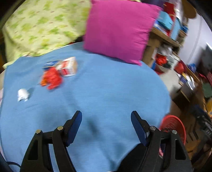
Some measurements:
the pink pillow at pixel (116,30) camera distance: 0.287 m
depth reading for the red wrapper at pixel (53,78): 0.251 m
the bed at pixel (106,92) depth from viewpoint: 0.277 m
camera depth of the box at pixel (69,66): 0.275 m
